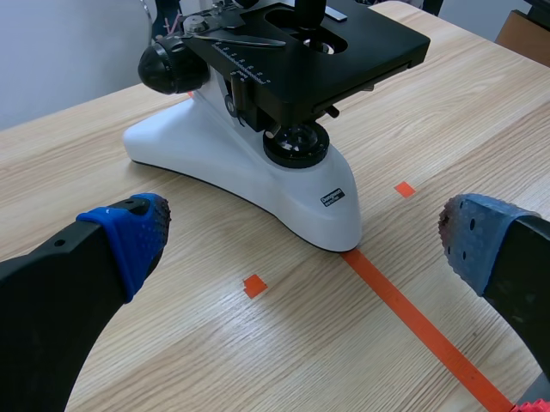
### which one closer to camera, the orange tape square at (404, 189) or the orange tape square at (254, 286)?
The orange tape square at (254, 286)

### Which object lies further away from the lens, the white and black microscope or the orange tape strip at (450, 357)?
The orange tape strip

